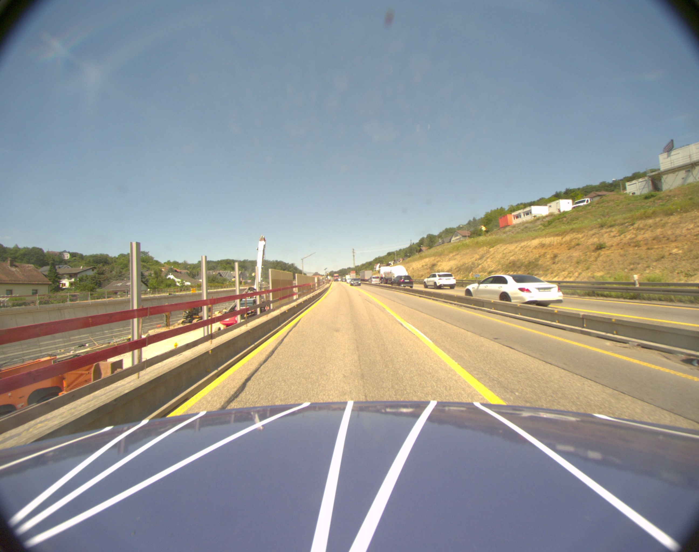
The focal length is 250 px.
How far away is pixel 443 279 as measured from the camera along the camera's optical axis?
24.7m

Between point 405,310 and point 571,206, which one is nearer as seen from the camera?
point 405,310

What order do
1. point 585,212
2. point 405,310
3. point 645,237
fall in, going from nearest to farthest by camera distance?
point 405,310
point 645,237
point 585,212

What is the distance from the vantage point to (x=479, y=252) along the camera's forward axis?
41.5 m

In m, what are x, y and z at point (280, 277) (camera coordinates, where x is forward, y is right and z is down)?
(33.61, -9.68, -0.19)

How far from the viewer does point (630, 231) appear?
19.8m

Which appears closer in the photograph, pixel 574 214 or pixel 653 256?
pixel 653 256

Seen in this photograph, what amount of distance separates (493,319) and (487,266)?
27765mm

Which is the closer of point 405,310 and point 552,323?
point 552,323

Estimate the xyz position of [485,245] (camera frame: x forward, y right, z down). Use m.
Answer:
(42.71, 23.36, -5.79)

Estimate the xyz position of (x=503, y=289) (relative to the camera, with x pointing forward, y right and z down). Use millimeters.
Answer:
(10744, 6680, 491)

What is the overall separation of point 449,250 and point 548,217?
60.8 ft

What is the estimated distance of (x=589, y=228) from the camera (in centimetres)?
2432

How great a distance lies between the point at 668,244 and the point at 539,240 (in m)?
14.3

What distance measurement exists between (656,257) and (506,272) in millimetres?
12409

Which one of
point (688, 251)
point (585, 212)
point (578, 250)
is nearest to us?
point (688, 251)

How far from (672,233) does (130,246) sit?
101 ft

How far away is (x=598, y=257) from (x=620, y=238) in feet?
8.37

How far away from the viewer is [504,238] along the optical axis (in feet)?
129

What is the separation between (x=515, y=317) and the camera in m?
8.08

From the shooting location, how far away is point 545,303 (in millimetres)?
8848

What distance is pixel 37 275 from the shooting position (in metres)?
52.5

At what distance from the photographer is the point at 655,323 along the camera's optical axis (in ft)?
24.7
